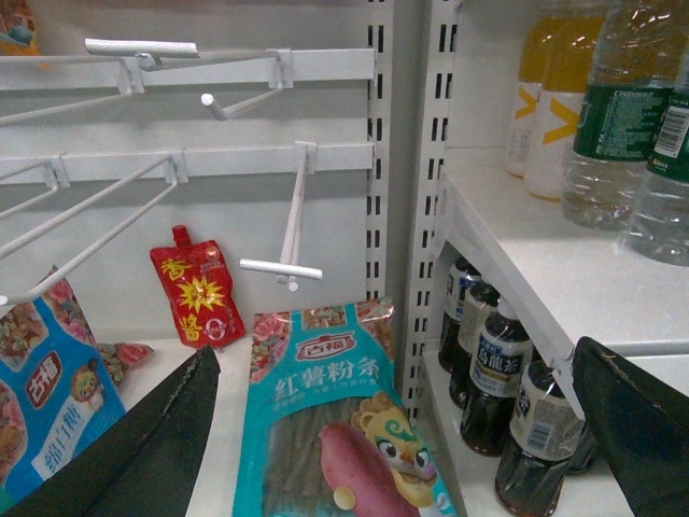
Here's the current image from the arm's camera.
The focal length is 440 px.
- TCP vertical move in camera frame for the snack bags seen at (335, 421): Down
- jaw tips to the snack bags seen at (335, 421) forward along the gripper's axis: 22 centimetres
